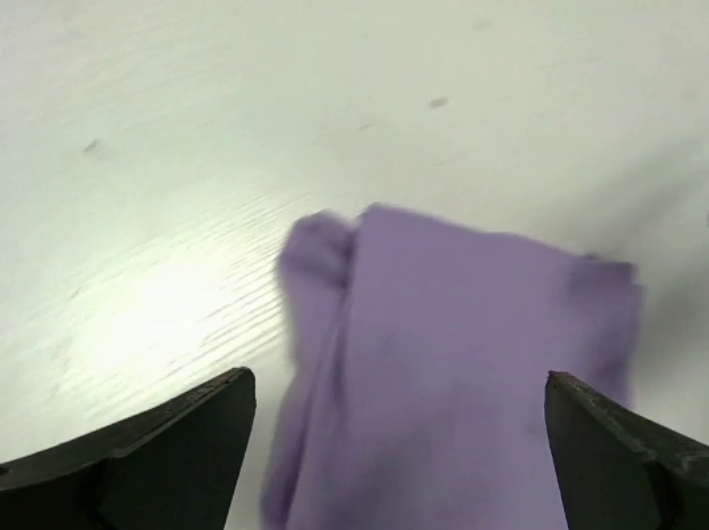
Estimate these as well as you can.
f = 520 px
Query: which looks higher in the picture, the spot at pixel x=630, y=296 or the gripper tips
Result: The spot at pixel x=630, y=296.
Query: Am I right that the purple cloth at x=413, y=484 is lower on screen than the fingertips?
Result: Yes.
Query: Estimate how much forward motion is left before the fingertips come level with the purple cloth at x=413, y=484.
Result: 2.9 centimeters.
